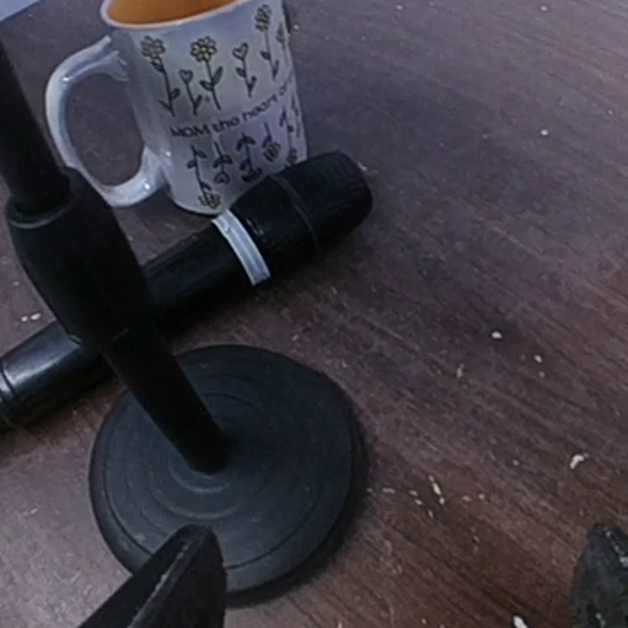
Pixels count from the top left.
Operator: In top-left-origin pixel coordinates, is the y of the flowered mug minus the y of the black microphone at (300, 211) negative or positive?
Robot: Negative.
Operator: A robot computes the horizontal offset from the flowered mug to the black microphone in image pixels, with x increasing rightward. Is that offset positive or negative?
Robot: Positive.
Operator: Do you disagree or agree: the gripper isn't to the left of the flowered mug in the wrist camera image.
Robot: Agree.
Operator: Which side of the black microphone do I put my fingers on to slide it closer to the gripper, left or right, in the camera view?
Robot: Left.
